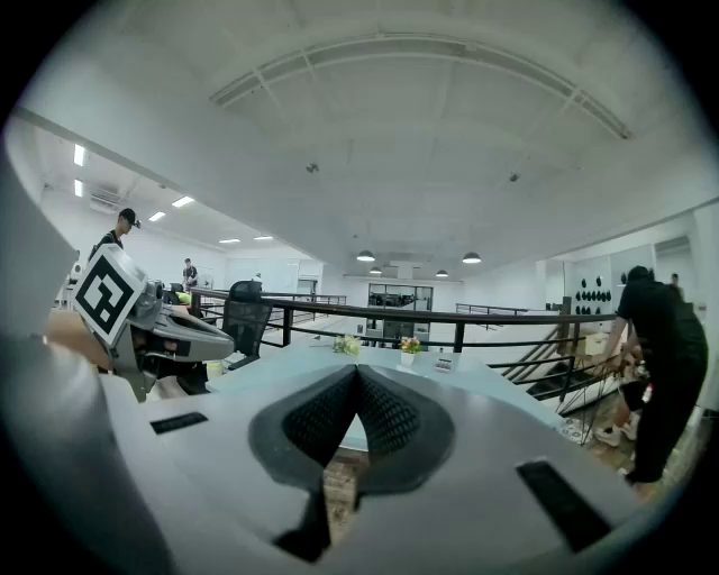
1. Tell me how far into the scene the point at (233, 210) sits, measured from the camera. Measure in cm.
223.3 cm.
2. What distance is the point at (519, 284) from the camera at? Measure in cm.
334.5 cm.
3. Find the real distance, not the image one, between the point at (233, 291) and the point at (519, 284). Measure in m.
5.480 m.
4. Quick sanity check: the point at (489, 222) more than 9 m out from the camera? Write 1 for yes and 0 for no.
0
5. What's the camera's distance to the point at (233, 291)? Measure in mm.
1241 mm.
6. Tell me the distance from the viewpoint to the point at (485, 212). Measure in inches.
135.4 in.
